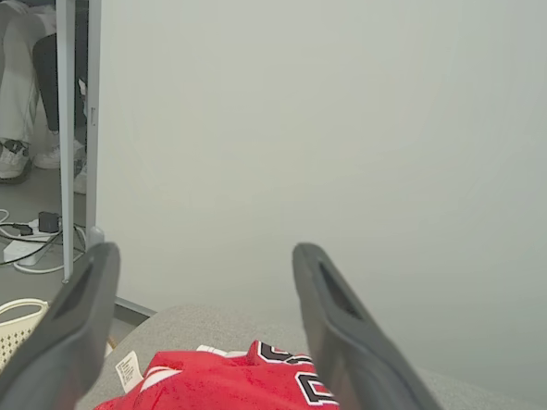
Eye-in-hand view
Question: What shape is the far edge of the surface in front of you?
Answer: Curved and rounded

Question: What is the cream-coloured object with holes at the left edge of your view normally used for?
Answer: It looks like a basket, which is normally used for holding or carrying things.

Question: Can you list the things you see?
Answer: I can see a red garment with white tags on a grey surface, a large pale panel, a cream basket, some cables on the floor, the legs and shoes of people, and my two gripper fingers.

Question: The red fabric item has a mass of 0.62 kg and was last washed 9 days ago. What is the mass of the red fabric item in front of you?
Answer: 0.62 kg

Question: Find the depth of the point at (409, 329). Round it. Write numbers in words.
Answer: Eighty-four centimetres.

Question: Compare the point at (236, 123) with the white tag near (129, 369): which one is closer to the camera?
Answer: The white tag near (129, 369).

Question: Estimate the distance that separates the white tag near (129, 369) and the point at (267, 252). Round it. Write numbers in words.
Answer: Forty-five centimetres.

